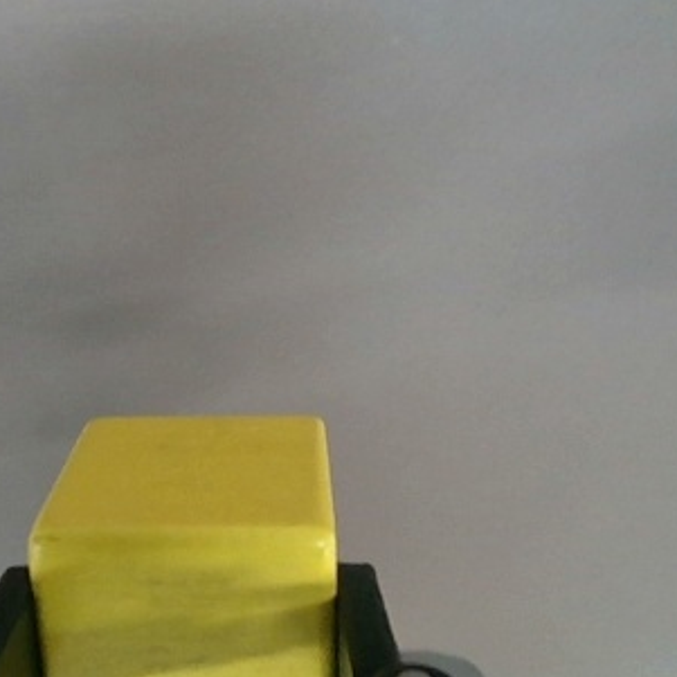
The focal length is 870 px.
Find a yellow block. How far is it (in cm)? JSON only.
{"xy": [185, 590], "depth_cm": 14.2}
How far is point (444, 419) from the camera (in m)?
0.37
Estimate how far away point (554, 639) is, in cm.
40.5
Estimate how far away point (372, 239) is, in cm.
34.1
